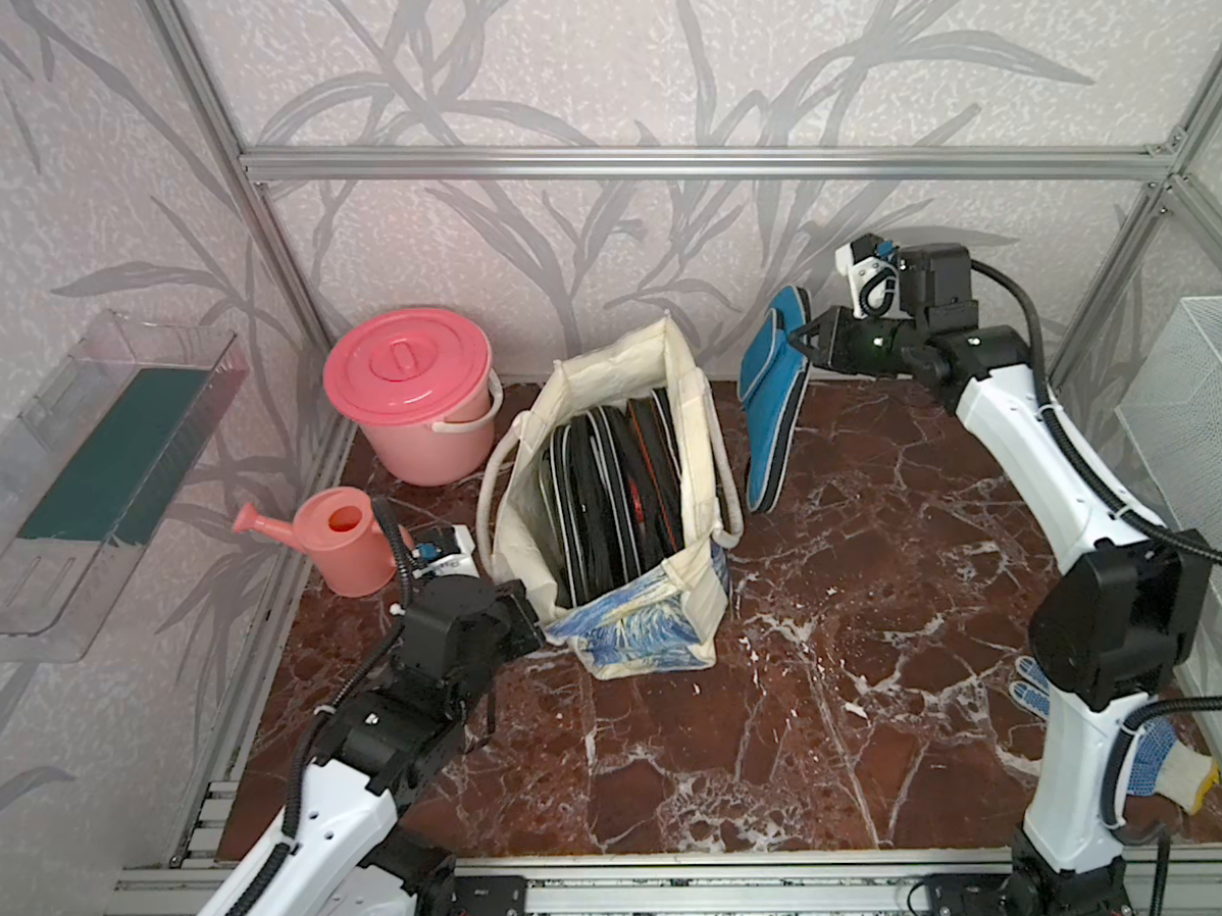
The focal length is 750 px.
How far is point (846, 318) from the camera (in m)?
0.779
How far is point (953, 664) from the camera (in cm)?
92.8
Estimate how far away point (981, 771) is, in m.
0.845
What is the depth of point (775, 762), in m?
0.851
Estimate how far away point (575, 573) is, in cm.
82.6
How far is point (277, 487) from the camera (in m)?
1.085
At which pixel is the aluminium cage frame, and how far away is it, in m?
(329, 399), 0.967 m
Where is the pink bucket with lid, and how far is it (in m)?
(423, 388), 0.974 m
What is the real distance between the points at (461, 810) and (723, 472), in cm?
48.6
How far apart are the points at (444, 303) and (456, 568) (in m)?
0.580
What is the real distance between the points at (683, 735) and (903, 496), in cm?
47.1
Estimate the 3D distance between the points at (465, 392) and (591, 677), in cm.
39.3
